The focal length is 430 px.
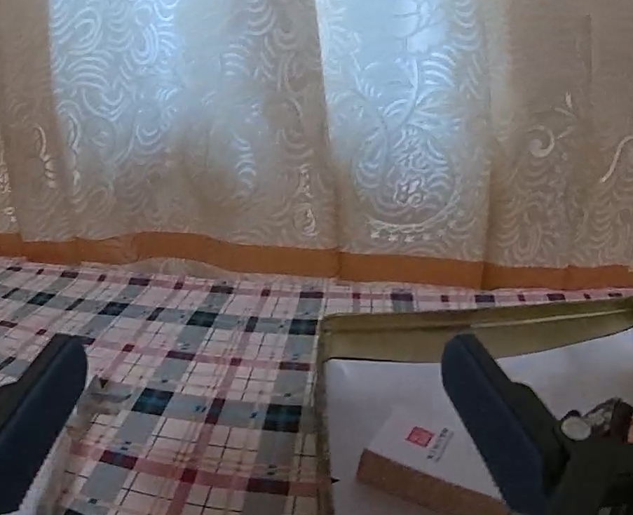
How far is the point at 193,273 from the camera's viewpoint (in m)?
0.429

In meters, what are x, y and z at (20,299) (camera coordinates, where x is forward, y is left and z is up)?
(0.346, 0.286, -0.048)

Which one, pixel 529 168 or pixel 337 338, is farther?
pixel 529 168

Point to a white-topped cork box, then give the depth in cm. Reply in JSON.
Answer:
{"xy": [436, 466], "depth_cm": 17.5}

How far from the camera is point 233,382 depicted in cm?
28.0

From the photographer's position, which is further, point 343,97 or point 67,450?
point 343,97

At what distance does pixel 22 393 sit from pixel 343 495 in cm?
16.4

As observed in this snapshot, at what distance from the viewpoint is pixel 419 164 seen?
1.213ft

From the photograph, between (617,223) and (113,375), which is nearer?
(113,375)

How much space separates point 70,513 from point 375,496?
5.89 inches

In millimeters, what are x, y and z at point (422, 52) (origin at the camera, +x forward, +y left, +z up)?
(325, -94, 169)

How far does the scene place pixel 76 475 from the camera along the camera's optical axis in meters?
0.184

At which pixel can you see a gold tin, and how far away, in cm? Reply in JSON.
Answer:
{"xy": [485, 318], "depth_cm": 28.2}

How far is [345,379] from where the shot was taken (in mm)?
267

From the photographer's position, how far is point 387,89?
346 millimetres

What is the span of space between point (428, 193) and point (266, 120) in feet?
0.525

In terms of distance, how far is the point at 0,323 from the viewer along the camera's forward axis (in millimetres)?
301

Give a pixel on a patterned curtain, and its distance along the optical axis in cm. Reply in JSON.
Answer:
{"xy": [240, 51], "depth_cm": 33.5}

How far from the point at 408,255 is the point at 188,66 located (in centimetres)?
28.4

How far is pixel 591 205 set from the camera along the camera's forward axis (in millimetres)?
377
